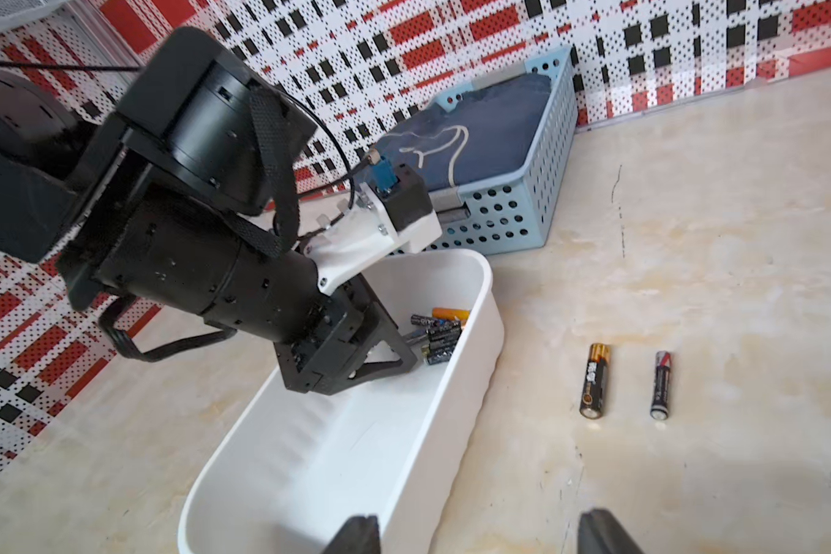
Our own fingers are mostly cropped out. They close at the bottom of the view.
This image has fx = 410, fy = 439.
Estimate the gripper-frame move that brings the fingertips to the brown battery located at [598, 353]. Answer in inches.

Right: 3.3in; down: 2.5in; forward: 7.1in.

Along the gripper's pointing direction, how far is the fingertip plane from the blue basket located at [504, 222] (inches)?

12.8in.

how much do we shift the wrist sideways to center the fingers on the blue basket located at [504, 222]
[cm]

Right: 2.6cm.

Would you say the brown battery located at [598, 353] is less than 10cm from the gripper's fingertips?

No.

